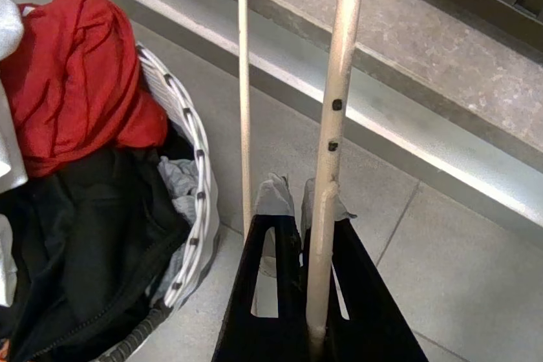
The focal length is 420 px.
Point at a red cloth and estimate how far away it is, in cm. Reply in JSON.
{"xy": [82, 105], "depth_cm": 34.0}
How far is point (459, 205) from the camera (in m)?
0.703
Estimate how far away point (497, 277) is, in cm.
69.3
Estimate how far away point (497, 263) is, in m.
0.695
